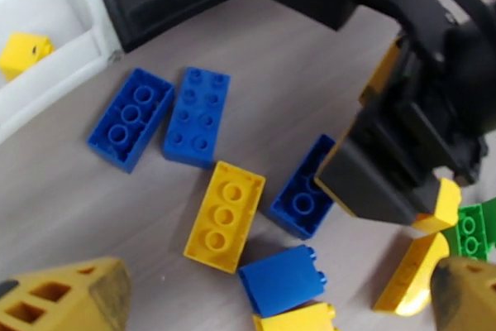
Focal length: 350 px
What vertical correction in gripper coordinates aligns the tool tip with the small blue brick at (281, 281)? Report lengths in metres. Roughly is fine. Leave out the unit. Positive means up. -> -0.07
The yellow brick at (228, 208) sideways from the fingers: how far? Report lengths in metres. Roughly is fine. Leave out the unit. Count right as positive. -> -0.03
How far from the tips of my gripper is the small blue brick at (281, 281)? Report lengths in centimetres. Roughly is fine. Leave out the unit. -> 9
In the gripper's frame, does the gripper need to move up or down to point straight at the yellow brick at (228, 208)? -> down
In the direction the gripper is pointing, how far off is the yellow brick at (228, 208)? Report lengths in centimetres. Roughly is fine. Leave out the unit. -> 10
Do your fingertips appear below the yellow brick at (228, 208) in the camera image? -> yes
